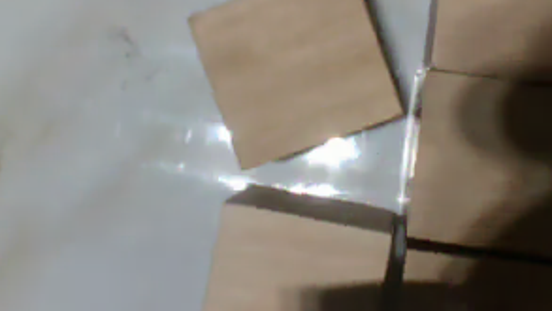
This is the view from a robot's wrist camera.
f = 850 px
depth reading for the spot at pixel (0, 174):
30.6 cm.
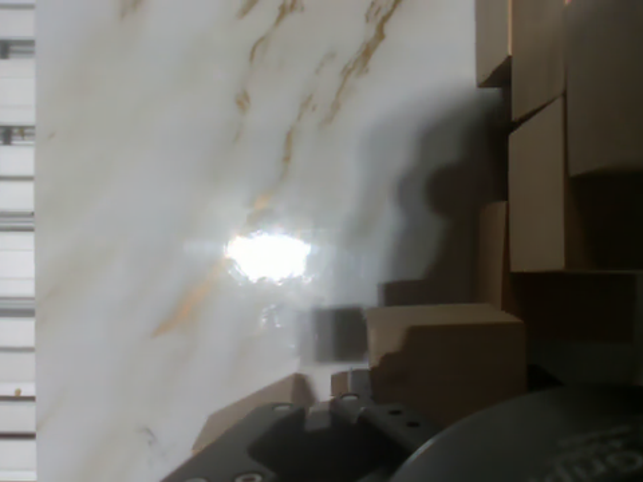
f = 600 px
depth reading for the spot at pixel (102, 68):
32.2 cm.
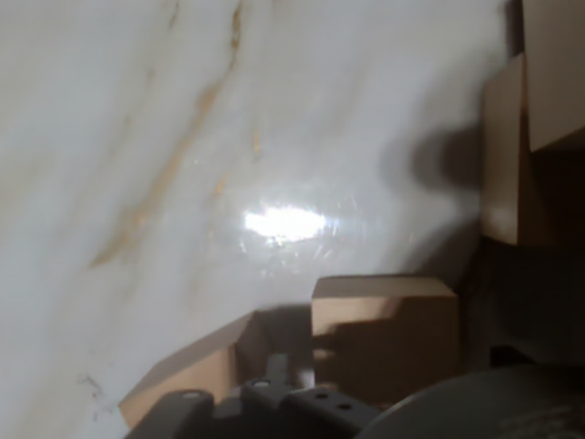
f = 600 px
depth reading for the spot at pixel (114, 15):
25.6 cm.
